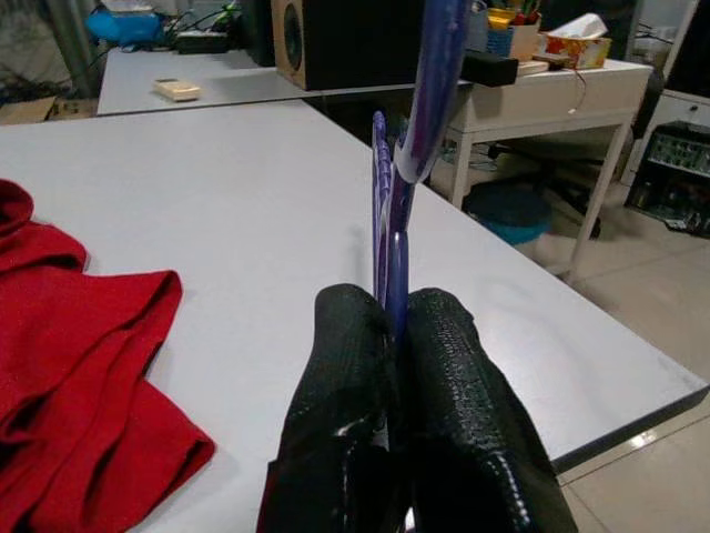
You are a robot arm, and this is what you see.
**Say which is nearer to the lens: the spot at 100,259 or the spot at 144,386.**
The spot at 144,386.

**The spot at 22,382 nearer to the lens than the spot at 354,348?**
No.

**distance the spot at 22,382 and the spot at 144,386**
5.3 cm.

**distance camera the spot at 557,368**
25.6 cm.

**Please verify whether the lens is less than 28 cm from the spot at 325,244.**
No.

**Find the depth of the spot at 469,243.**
37.4 cm.

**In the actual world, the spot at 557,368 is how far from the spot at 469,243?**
14.2 cm.

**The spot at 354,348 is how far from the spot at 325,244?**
29.8 cm.

